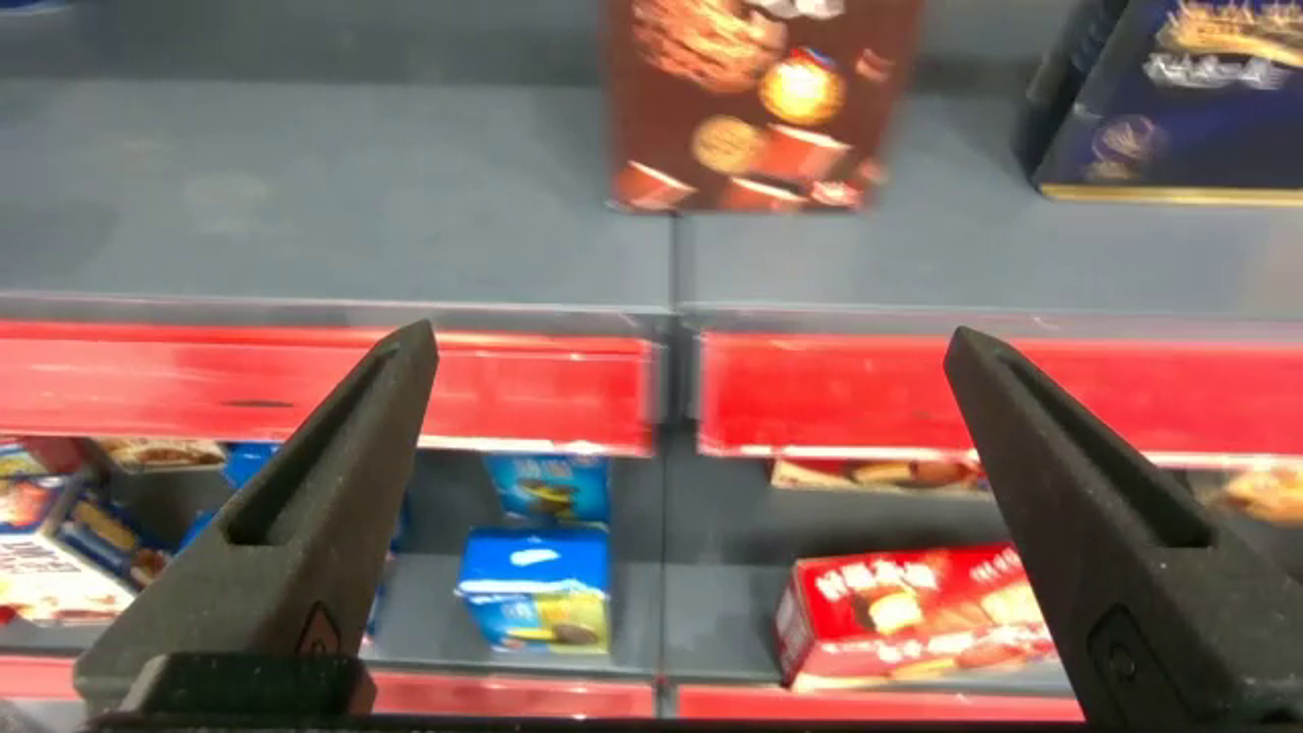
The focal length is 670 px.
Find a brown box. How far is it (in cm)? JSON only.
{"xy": [752, 104], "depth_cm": 21.4}
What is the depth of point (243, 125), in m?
0.285
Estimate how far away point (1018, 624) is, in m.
0.469
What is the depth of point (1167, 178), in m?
0.241
